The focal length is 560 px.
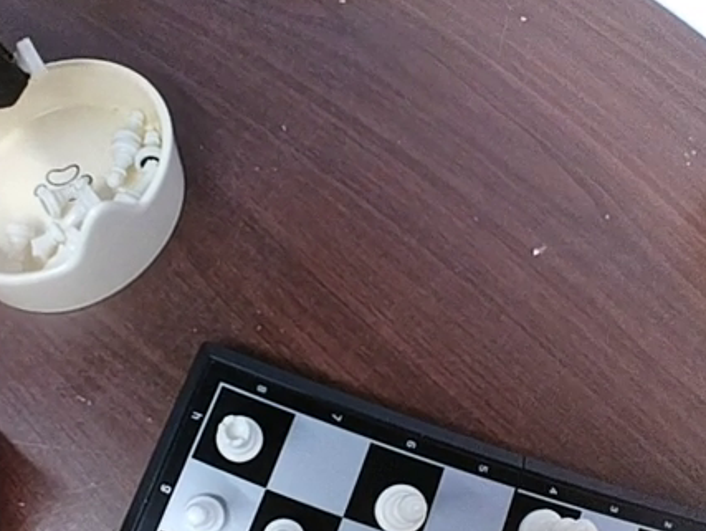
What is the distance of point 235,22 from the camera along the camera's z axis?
322mm

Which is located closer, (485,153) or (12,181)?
(12,181)

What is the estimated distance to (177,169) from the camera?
0.814ft

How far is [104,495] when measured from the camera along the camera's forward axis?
0.206 m

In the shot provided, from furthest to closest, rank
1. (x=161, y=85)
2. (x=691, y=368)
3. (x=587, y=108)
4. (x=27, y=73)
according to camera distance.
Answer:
1. (x=587, y=108)
2. (x=161, y=85)
3. (x=691, y=368)
4. (x=27, y=73)

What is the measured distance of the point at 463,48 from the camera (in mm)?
329

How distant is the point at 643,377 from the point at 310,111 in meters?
0.222

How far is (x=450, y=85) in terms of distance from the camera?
315 millimetres

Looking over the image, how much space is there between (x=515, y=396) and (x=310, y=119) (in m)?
0.174

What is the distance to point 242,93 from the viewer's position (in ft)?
0.976

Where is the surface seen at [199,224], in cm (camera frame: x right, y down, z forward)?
(-7.3, -2.0, 26.2)

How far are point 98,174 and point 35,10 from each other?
0.573 feet

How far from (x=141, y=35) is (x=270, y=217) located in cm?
15.8

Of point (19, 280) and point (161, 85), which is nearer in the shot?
point (19, 280)

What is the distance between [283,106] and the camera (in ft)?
0.970

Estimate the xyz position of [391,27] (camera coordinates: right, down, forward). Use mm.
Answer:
(26, -149, 331)

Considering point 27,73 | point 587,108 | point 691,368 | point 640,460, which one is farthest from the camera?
point 587,108

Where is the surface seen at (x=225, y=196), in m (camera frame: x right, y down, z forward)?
(-0.062, -0.034, 0.270)

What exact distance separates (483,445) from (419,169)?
0.142 metres

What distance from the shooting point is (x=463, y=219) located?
0.277 m

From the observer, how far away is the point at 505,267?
269 mm

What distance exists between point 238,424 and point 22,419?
0.105 meters

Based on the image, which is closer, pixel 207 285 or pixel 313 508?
pixel 313 508
